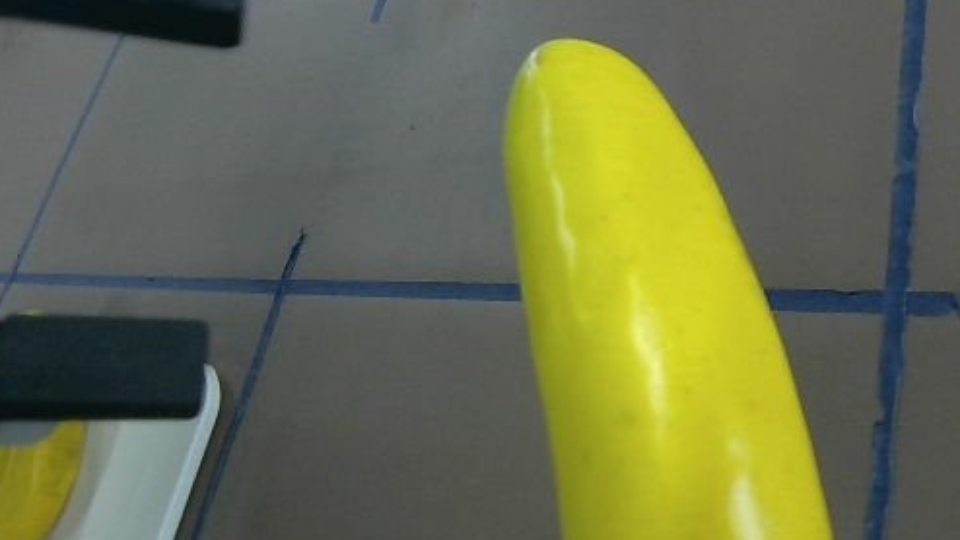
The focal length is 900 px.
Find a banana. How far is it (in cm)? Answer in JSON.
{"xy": [696, 537], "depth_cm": 11.5}
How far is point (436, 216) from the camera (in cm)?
54.0
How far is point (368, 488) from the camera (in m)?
0.48
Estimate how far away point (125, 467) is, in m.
0.60
